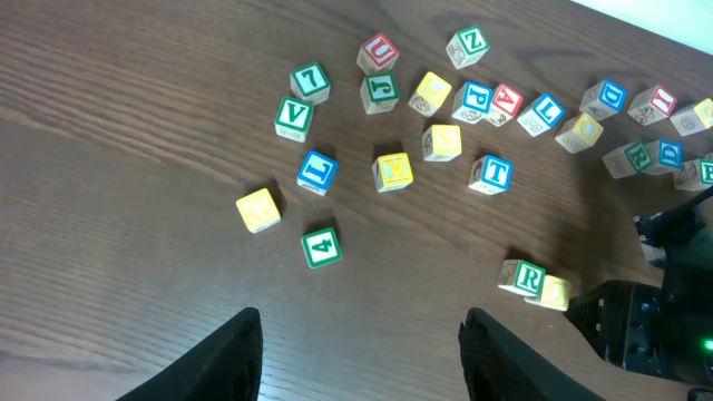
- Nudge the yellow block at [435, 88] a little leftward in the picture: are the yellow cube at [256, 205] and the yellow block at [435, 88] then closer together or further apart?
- Closer together.
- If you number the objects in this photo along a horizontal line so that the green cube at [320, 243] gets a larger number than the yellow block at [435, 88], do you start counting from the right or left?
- Right.
